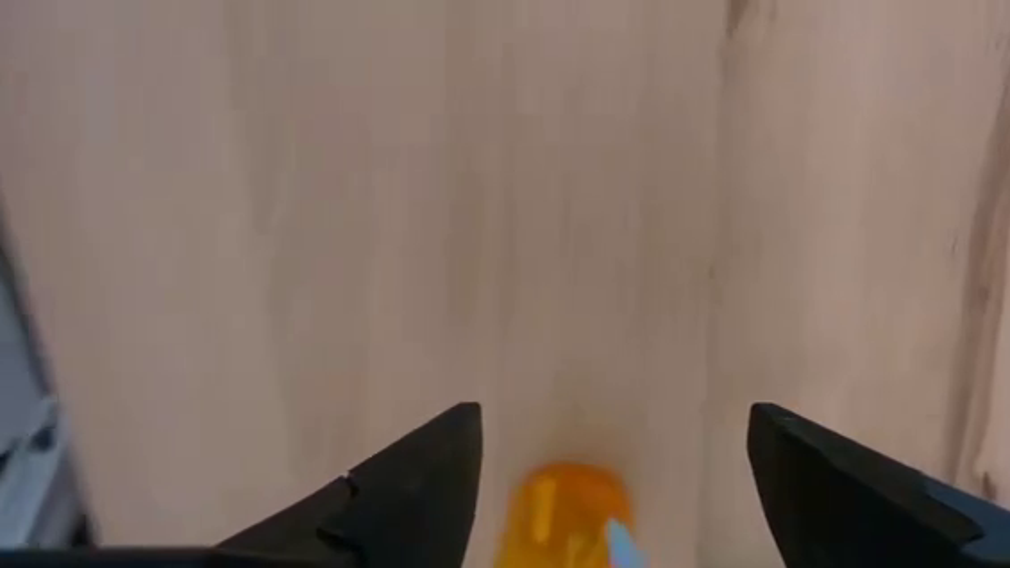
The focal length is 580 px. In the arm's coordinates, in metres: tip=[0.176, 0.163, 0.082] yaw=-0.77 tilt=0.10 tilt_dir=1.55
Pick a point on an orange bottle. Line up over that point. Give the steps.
Orange bottle: at (571, 563)
Where the gripper would land: (618, 337)
Gap right in the image ≈ -0.010 m
Gap up in the image ≈ -0.038 m
Image right, in the arm's axes = (cos(yaw), sin(yaw)) = (cos(-0.77), sin(-0.77)) = (0.718, -0.696)
Image up, in the arm's axes = (-sin(yaw), cos(yaw)) = (0.696, 0.718)
Move = gap right * image right + gap up * image up = -0.010 * (0.718, -0.696) + (-0.038) * (0.696, 0.718) = (-0.034, -0.020) m
New position = tip + move = (0.176, 0.163) + (-0.034, -0.020) = (0.142, 0.143) m
Length of the move = sqrt((-0.034)^2 + (-0.020)^2) = 0.039 m
Lined up already (within 0.02 m)? 0.039 >= 0.02, so no
